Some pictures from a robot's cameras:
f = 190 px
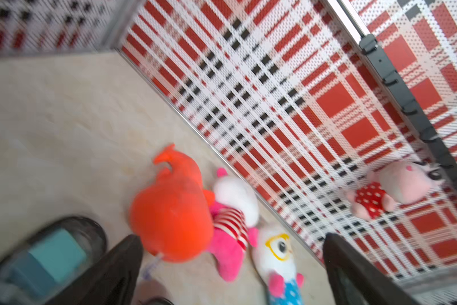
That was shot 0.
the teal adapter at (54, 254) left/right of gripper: Left
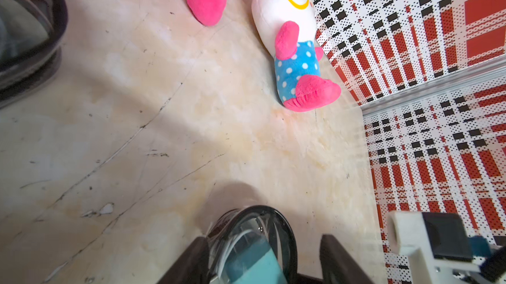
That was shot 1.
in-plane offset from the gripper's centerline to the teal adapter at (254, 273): Left: 0.7 cm / down: 6.4 cm
